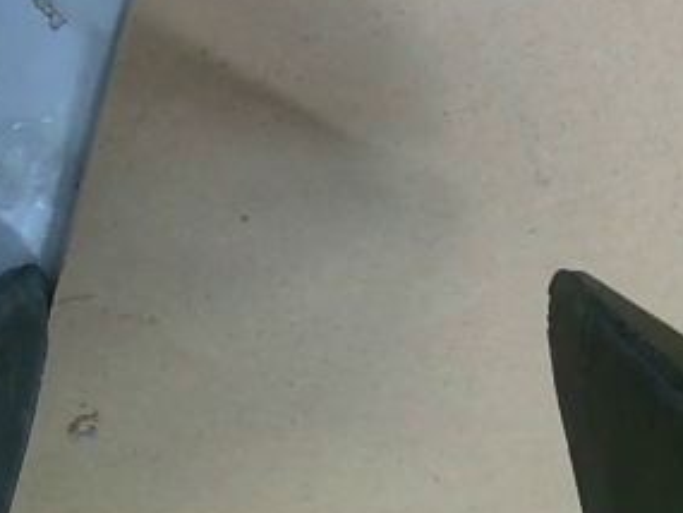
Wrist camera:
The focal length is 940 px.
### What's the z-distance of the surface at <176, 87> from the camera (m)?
0.145 metres

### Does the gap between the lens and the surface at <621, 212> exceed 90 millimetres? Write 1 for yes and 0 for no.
1

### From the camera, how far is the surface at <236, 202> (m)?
0.160 metres

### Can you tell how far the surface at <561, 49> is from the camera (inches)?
6.7 inches

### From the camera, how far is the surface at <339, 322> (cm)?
18.2 centimetres

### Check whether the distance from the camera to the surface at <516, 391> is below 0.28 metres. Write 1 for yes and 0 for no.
1

